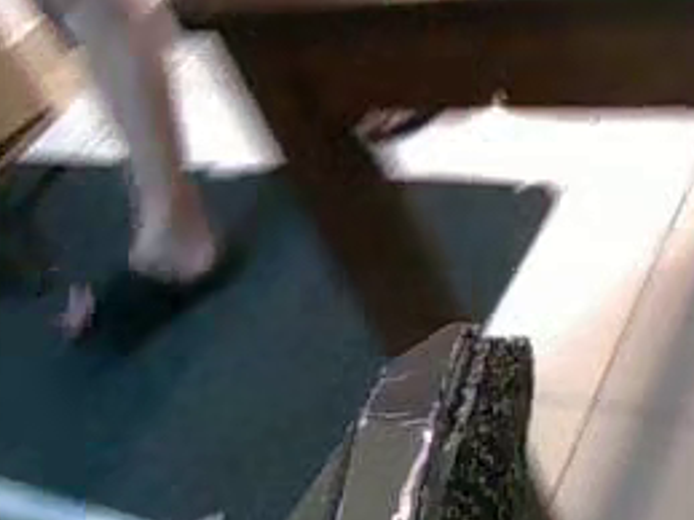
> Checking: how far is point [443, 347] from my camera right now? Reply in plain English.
From the viewpoint of this photo, point [443, 347] is 100 mm away.
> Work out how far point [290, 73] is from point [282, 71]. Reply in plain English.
distance from point [290, 73] to point [282, 71] is roughly 4 mm
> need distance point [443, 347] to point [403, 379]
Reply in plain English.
The straight-line distance between point [443, 347] and point [403, 379] is 6 mm.
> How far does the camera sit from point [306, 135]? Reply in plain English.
Point [306, 135] is at a depth of 566 mm.
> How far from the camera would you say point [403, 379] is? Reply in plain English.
Point [403, 379] has a depth from the camera of 96 mm.
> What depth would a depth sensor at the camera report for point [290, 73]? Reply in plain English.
The distance between the lens and point [290, 73] is 537 mm.
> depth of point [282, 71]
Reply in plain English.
The depth of point [282, 71] is 537 mm.
